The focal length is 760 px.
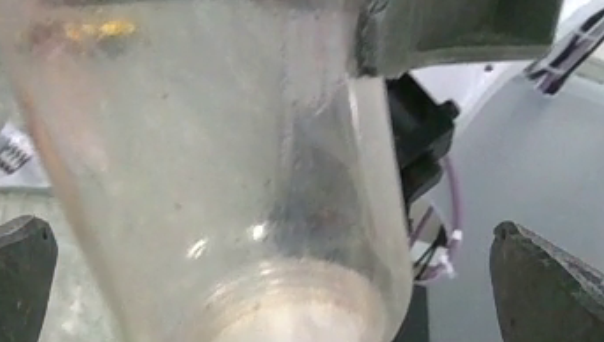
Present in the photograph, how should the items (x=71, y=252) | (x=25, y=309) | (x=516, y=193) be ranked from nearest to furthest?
1. (x=25, y=309)
2. (x=71, y=252)
3. (x=516, y=193)

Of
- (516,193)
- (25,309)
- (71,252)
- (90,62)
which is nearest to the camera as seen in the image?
(90,62)

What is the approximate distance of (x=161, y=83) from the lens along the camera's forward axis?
0.12m

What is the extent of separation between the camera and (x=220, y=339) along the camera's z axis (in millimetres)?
136

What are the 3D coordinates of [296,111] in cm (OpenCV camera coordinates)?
(-0.1, -1.0, 12.7)

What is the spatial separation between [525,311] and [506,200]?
604 mm

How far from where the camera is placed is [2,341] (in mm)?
126

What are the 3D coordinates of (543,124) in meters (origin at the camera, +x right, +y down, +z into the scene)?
(0.257, -0.050, 0.809)

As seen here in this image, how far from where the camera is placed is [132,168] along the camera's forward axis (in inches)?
4.91

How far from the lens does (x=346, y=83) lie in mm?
131

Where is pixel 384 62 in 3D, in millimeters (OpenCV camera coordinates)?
(15, -19, 135)

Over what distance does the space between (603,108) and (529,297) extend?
0.81 metres

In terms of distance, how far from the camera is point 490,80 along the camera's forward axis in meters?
0.50

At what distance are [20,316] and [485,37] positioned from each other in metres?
0.12

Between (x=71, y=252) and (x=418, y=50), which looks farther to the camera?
(x=71, y=252)

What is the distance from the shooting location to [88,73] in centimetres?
11.7

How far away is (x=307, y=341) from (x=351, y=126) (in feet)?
0.13

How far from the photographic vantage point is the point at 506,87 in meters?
0.82

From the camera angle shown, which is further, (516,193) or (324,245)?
(516,193)

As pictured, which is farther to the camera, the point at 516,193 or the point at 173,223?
the point at 516,193

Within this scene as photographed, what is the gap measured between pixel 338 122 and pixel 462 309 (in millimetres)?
502

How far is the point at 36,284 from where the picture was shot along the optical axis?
0.14m
